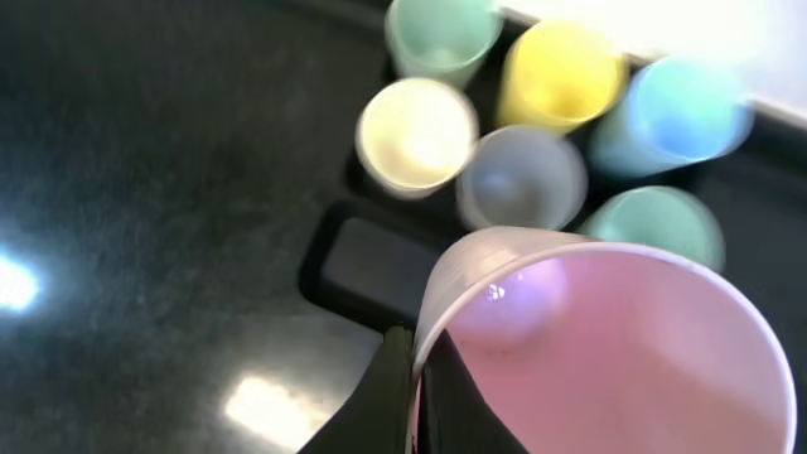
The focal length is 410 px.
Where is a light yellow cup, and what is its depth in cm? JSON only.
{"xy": [564, 76], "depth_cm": 28.4}
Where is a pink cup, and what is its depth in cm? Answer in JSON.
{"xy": [621, 351], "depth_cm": 12.3}
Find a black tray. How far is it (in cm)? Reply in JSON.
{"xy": [749, 184], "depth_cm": 34.5}
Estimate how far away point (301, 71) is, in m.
0.36
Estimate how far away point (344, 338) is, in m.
0.33
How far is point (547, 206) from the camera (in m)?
0.27
